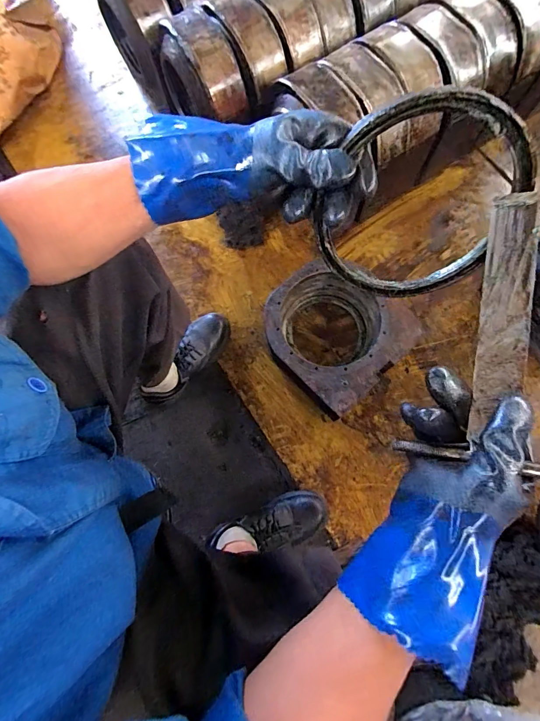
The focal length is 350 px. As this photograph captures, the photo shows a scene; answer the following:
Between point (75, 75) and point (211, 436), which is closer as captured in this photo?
point (211, 436)

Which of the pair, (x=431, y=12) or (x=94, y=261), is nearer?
(x=94, y=261)

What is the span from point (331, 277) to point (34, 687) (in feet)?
2.645

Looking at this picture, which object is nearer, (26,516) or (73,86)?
(26,516)

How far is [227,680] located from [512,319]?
389mm

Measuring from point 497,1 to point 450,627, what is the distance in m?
1.166

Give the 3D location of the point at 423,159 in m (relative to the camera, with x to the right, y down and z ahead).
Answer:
(0.398, -0.521, 0.903)

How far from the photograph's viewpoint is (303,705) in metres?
0.253

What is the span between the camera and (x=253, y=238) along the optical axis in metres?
0.937

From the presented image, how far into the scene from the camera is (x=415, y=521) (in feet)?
0.878

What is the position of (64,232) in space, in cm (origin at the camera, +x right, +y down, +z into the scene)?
(-19.7, -12.3, 33.5)

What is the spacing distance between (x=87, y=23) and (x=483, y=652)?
204.9cm

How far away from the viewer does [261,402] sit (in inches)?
33.72

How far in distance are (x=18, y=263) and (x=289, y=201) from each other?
259 mm

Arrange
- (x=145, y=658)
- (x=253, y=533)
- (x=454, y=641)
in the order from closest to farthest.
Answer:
(x=454, y=641)
(x=145, y=658)
(x=253, y=533)

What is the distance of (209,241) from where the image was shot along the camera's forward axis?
0.963 meters

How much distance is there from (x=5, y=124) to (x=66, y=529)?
1170 mm

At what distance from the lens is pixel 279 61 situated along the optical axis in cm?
84.5

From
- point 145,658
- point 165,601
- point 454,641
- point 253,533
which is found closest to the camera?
point 454,641

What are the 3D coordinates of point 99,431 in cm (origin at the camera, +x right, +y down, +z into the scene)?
(-22.1, 9.2, 45.2)

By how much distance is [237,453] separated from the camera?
2.736 ft

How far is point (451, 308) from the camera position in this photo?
2.929ft

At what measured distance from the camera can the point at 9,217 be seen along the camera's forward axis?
0.313m
